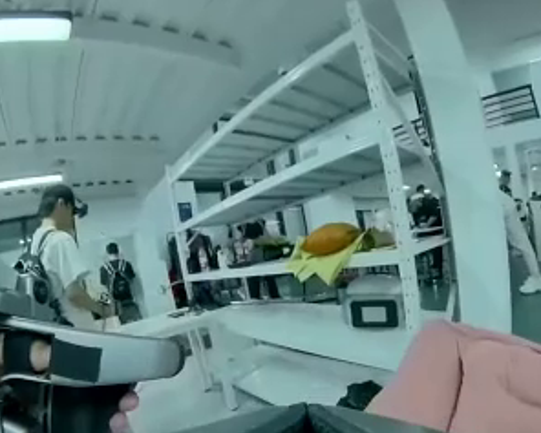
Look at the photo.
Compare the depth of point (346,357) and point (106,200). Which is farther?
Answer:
That would be point (106,200).
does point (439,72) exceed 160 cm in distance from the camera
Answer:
nope
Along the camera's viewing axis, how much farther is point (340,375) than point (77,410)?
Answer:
It's 144.9 cm farther away.
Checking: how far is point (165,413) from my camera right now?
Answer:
I'd estimate 176.1 cm.
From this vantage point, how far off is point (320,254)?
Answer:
That's 107.7 cm.
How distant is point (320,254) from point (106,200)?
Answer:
Estimated: 474.9 cm.
